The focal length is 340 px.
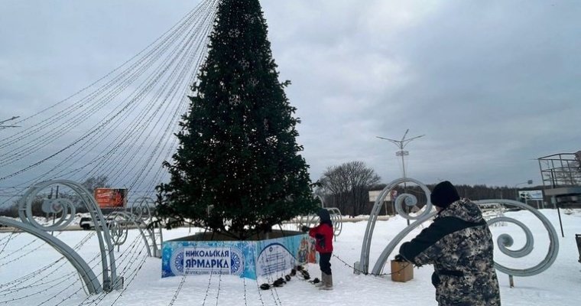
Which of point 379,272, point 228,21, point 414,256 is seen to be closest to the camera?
point 414,256

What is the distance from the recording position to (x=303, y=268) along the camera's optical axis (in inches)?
386

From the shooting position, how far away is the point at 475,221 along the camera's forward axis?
10.4 ft

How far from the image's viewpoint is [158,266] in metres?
11.3

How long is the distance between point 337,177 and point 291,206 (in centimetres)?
5996

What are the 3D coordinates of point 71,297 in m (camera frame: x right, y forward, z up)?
(-4.70, 7.40, -3.09)

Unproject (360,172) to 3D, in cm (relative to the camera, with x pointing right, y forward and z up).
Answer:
(1380, 6800, -385)

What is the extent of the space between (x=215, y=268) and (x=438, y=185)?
6865 millimetres

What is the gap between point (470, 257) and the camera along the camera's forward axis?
311 cm

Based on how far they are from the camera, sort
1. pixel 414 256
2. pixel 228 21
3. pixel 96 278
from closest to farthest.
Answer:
1. pixel 414 256
2. pixel 96 278
3. pixel 228 21

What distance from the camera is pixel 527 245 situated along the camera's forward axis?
7.11 metres

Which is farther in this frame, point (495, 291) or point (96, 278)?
point (96, 278)

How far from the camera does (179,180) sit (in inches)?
386

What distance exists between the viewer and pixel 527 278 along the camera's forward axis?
8820mm

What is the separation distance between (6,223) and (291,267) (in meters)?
6.59

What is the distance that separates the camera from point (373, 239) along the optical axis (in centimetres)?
2022

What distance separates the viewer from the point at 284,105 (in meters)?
10.7

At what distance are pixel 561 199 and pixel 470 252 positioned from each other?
10.8 meters

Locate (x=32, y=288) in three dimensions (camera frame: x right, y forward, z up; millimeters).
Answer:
(-6656, 8891, -3481)

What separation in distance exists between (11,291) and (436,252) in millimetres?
10232

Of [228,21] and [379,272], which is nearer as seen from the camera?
[379,272]

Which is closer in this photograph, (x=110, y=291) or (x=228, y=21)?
(x=110, y=291)

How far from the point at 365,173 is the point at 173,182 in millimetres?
61103
